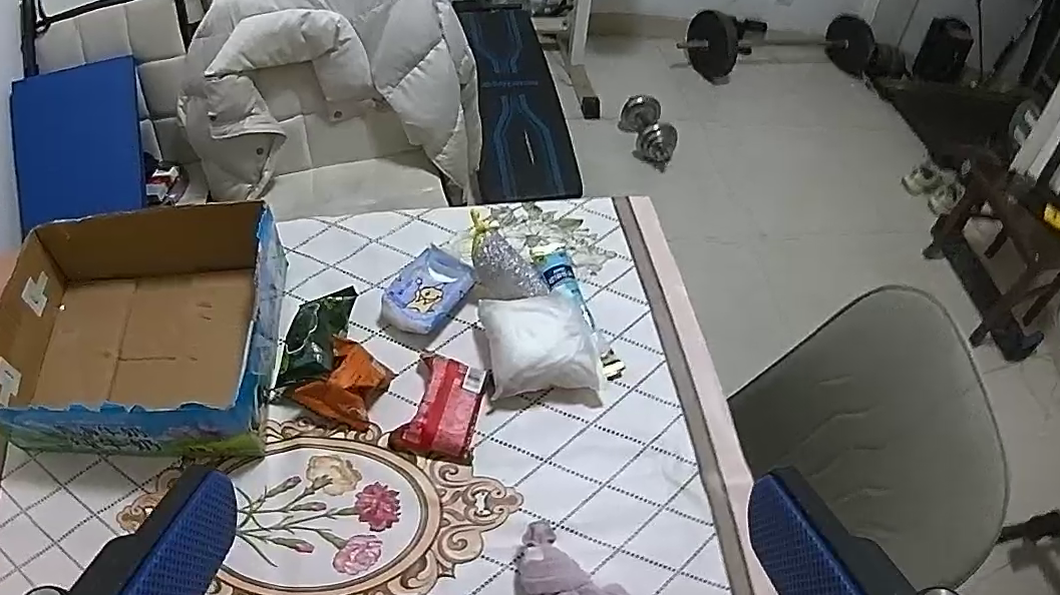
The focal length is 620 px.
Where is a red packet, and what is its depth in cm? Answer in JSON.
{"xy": [448, 406], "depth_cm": 59.2}
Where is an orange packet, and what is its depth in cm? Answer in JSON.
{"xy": [346, 381], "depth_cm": 58.2}
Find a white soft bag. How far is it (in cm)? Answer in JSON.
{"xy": [537, 354], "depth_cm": 60.5}
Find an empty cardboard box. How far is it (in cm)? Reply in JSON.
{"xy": [135, 326], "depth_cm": 65.8}
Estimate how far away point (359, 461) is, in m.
0.585
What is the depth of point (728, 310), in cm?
160.5
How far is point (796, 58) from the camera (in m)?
2.518
